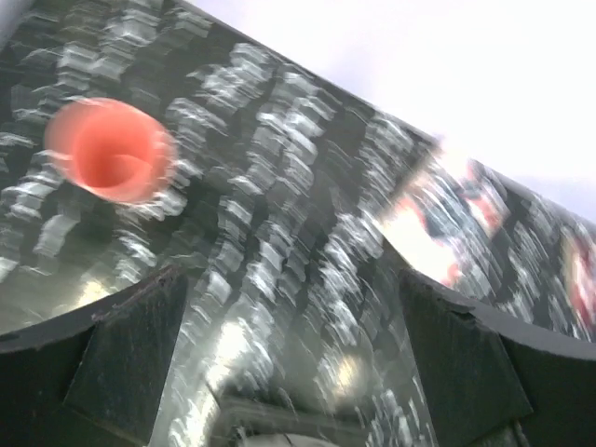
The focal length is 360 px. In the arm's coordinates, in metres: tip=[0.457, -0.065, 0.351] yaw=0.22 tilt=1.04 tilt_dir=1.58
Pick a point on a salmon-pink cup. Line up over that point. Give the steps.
Salmon-pink cup: at (116, 153)
Spot straight below the gripper: (209, 275)
Error right in the picture ≈ -0.103 m
Error up in the picture ≈ 0.115 m
Picture right, in the arm's axes = (cos(yaw), sin(yaw)) = (cos(0.22), sin(0.22)) = (0.976, 0.218)
Picture up, in the arm's axes = (-sin(yaw), cos(yaw)) = (-0.218, 0.976)
Move = error right × picture right + error up × picture up = -0.103 × (0.976, 0.218) + 0.115 × (-0.218, 0.976) = (-0.126, 0.090) m
Goal = tip + move = (0.457, -0.065) + (-0.126, 0.090) = (0.331, 0.025) m
Length of the move = √((-0.126)² + 0.090²) = 0.155 m
Lined up to begin with (within 0.02 m)? 0.155 ≥ 0.02, so no
